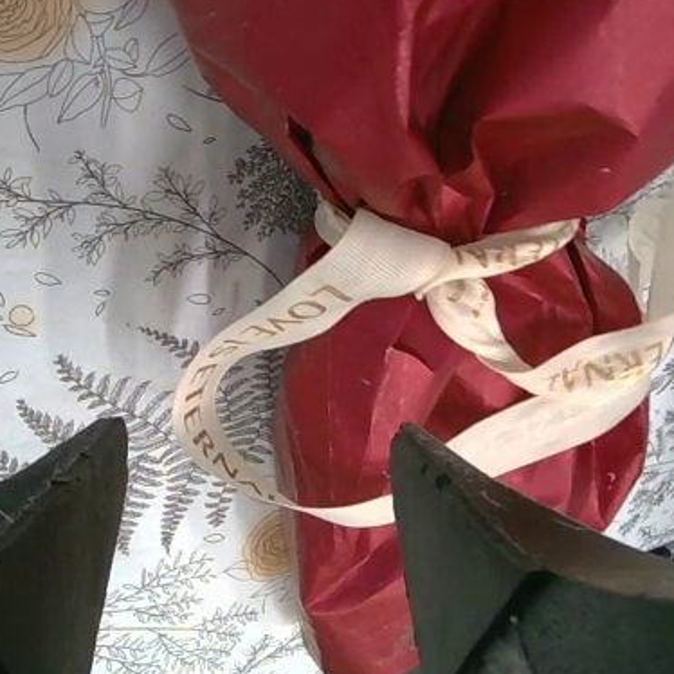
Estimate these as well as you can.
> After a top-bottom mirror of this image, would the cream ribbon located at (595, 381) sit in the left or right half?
Right.
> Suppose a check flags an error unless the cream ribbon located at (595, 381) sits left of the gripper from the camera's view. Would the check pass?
No.
